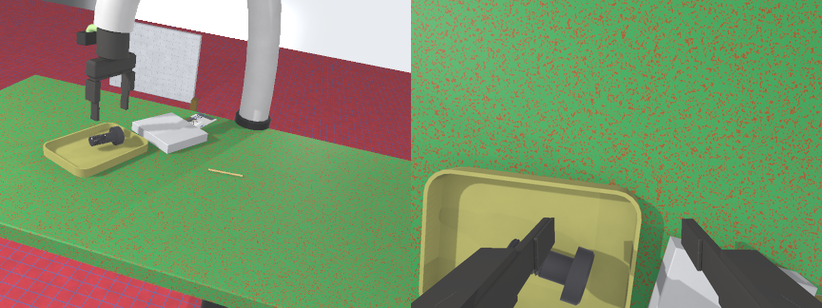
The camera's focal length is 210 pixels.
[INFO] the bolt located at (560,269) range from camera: 15 centimetres
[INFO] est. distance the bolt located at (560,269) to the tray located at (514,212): 6 centimetres
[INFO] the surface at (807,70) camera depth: 17 centimetres
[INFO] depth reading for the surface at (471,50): 17 centimetres
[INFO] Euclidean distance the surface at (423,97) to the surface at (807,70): 32 centimetres
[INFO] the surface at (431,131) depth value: 18 centimetres
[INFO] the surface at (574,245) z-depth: 18 centimetres
